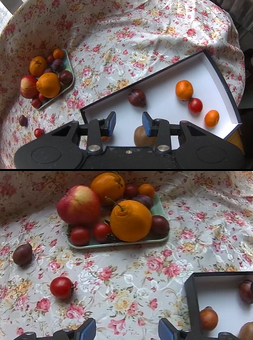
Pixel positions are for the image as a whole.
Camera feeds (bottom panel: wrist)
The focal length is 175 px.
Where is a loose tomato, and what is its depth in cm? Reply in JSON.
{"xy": [61, 287], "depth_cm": 23.7}
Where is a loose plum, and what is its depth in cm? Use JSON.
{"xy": [23, 254], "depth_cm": 25.9}
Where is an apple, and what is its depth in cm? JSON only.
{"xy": [78, 205], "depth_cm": 24.8}
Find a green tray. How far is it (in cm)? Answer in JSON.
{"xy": [159, 205], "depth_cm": 33.0}
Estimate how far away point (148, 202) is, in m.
0.303
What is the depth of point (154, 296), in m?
0.263
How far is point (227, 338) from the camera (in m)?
0.084
